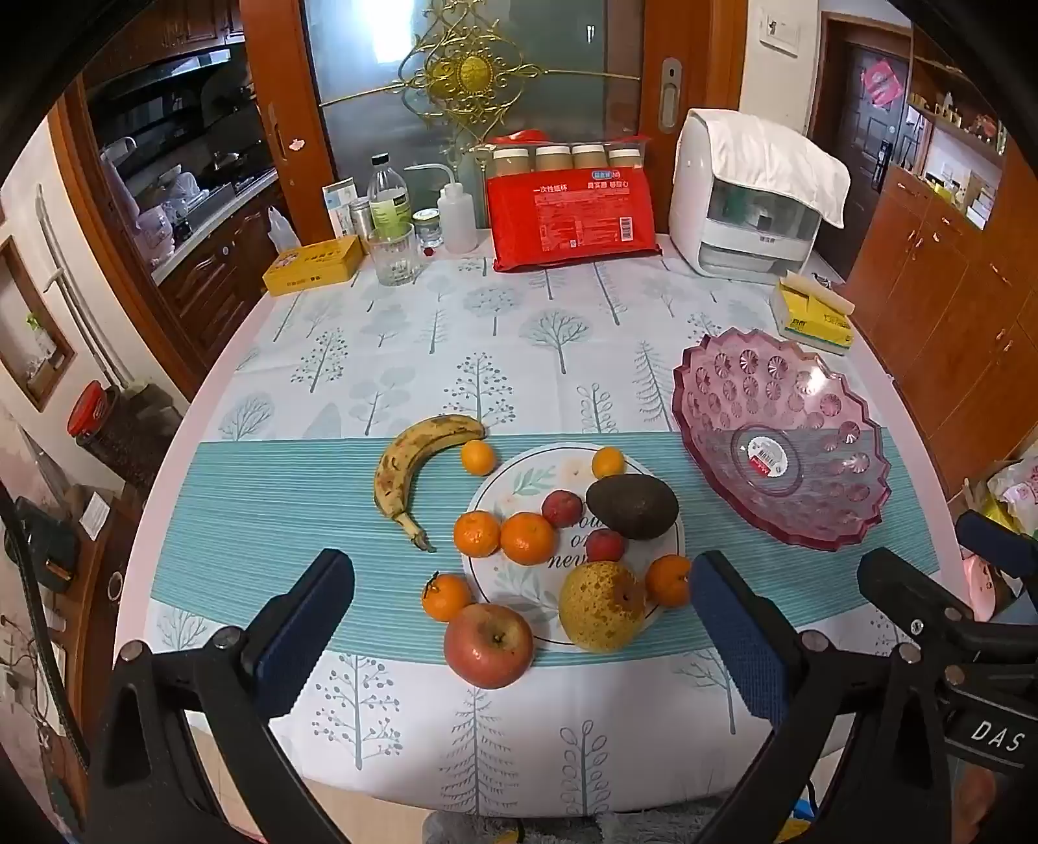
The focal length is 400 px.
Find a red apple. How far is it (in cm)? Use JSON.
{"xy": [488, 645], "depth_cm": 24.6}
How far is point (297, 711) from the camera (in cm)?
25.2
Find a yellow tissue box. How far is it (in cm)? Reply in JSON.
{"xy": [815, 315], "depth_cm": 46.2}
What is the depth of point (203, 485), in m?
0.389
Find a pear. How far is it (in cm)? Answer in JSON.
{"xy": [602, 604], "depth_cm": 25.7}
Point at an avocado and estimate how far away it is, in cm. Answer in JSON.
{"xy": [633, 505], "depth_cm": 31.3}
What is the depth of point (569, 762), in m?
0.233
